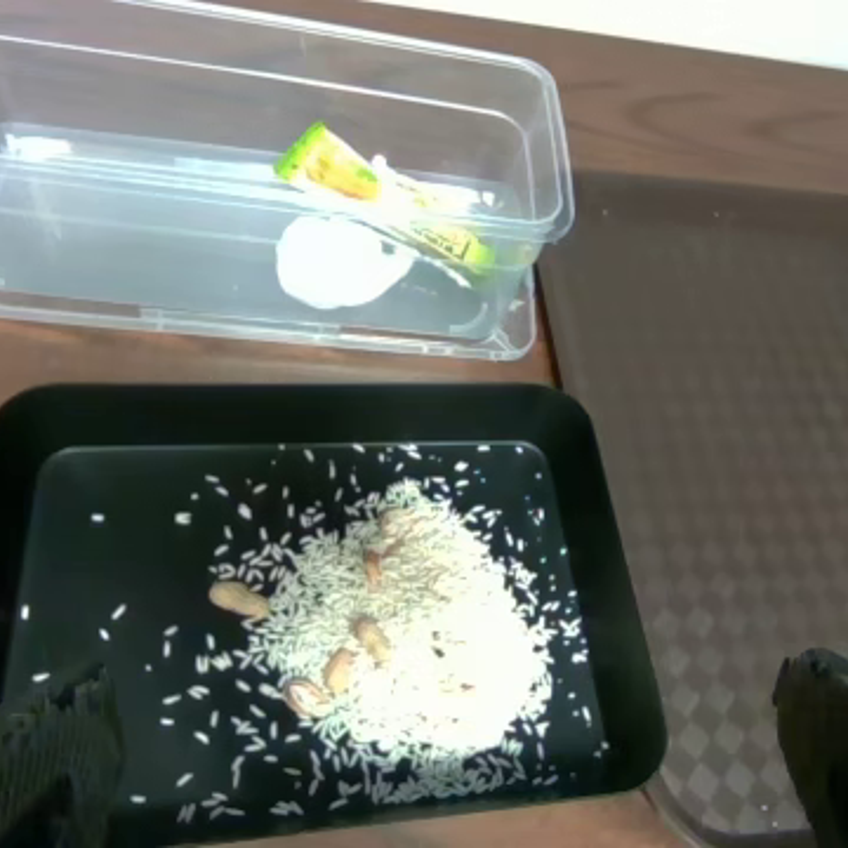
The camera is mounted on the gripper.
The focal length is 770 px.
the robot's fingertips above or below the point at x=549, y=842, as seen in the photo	above
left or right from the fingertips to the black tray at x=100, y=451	left
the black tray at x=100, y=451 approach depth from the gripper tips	25 centimeters
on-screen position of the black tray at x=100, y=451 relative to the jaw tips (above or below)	above
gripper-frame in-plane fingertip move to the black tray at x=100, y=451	16 centimeters left and 10 centimeters down
